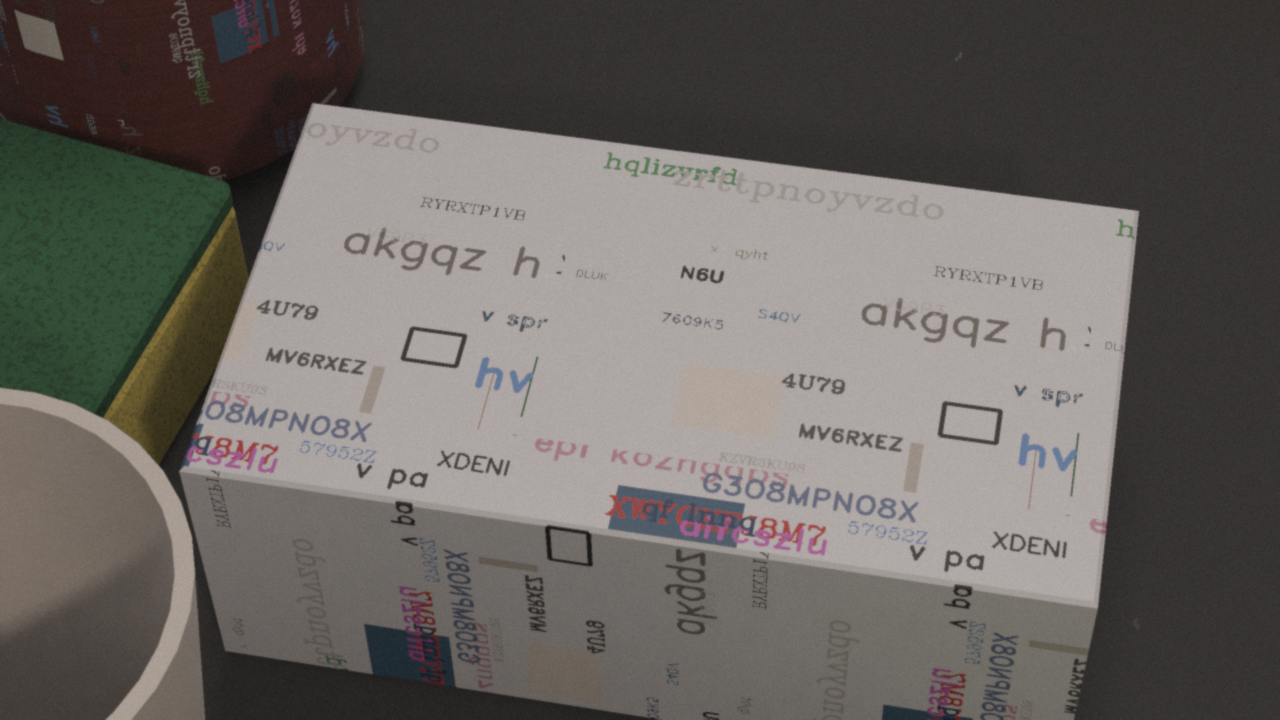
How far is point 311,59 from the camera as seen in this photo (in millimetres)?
593

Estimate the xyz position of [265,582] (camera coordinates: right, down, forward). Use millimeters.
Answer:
(-70, 42, 509)

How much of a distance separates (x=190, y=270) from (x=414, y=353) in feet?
0.231

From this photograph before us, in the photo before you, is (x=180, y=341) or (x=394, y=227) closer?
(x=394, y=227)

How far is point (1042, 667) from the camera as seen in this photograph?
18.94 inches

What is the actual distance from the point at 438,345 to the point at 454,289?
0.013 meters

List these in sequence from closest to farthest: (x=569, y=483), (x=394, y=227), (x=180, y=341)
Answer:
(x=569, y=483) → (x=394, y=227) → (x=180, y=341)

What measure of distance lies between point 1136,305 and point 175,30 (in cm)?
21.1

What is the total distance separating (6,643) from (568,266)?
0.124m

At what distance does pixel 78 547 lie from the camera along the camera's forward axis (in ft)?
1.484

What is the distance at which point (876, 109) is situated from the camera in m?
0.619

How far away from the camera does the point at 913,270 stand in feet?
1.670

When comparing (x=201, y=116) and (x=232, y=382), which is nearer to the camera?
(x=232, y=382)

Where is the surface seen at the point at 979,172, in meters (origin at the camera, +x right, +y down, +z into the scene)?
(0.076, -0.042, 0.606)

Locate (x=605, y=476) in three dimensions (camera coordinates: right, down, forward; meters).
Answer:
(-0.006, 0.021, 0.481)

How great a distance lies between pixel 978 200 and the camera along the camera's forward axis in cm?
52.0

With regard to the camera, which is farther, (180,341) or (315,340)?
(180,341)

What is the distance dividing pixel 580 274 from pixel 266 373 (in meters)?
0.061

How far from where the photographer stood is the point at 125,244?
1.791 feet

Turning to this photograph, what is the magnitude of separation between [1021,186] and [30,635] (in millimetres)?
247

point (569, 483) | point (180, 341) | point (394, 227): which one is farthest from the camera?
point (180, 341)

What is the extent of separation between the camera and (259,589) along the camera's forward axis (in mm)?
511

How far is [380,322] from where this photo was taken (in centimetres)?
50.3
